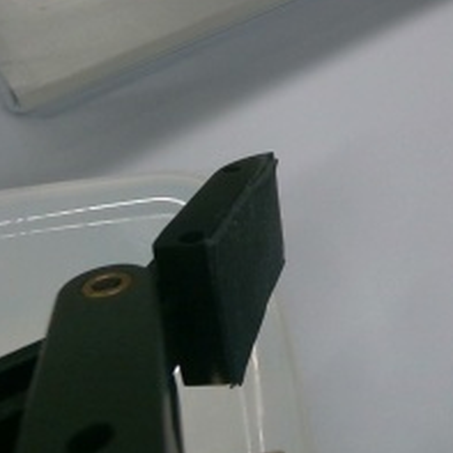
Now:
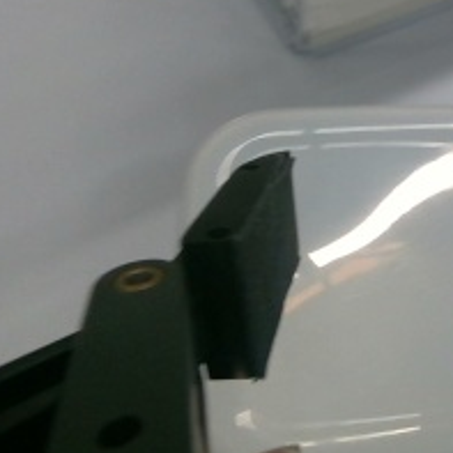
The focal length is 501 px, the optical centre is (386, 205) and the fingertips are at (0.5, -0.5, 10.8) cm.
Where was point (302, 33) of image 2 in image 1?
[12, 92]
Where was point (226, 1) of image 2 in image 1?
out of view
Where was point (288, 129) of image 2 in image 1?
out of view
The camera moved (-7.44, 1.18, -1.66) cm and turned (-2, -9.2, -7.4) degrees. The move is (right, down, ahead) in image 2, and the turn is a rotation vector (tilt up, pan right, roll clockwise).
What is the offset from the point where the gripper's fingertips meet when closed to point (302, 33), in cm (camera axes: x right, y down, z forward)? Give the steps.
Same point in image 1: (12, 92)
Lens distortion: small
Corrected for the turn = (12, 92) rotated by (2, 9.2, 7.4) degrees = (138, 47)
Shift in x = 138 - 302 = -164 px
Pixels from centre = 138 - 386 = -248 px
Depth = (focal length * move right - pixels from centre * move ahead) / shift = (501 * (-7.44) - (-248) * (-1.66)) / (-164) = (-3727.44 - 411.68) / (-164) = -4139.12 / (-164) = 25.2 cm
Right of the camera = (x - centre x) * depth / focal length = (302 - 386) * 25.2 / 501 = -4.2 cm
Down from the camera = (y - centre y) * depth / focal length = (33 - 205) * 25.2 / 501 = -8.7 cm
Offset = (right, down, depth) - fingertips = (-4.2, -8.7, 25.2) - (0.5, -0.5, 10.8) = (-4.7, -8.2, 14.4) cm
Is that point where the fingertips would close? no
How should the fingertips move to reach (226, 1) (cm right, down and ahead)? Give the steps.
Same point in image 1: out of view, so can't triangulate
Depth ~ 26.3 cm
Right of the camera = (x - centre x) * depth / focal length = (226 - 386) * 26.3 / 501 = -8.4 cm
Down from the camera = (y - centre y) * depth / focal length = (1 - 205) * 26.3 / 501 = -10.7 cm
Offset = (right, down, depth) - fingertips = (-8.4, -10.7, 26.3) - (0.5, -0.5, 10.8) = (-8.9, -10.2, 15.5) cm
Is that point where the fingertips would close? no
